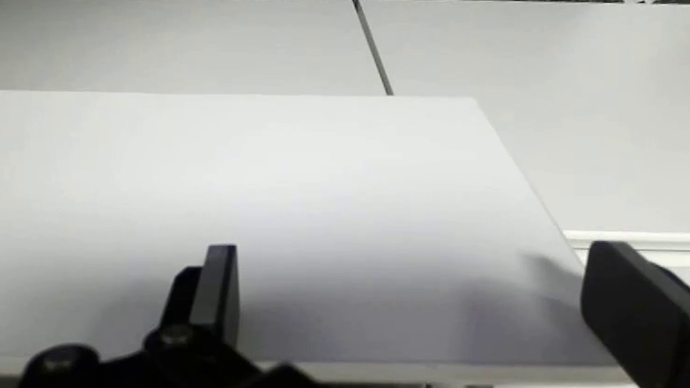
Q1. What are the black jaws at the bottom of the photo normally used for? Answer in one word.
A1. Gripping

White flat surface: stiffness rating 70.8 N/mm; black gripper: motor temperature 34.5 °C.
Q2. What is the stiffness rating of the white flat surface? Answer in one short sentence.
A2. The white flat surface has a stiffness rating of 70.8 N/mm.

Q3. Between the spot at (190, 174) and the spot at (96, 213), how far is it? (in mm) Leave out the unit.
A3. 38

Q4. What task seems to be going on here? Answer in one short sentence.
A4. The gripper is positioned over a bare white surface, but no particular task is clear.

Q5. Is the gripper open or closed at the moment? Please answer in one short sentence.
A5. The gripper is open.

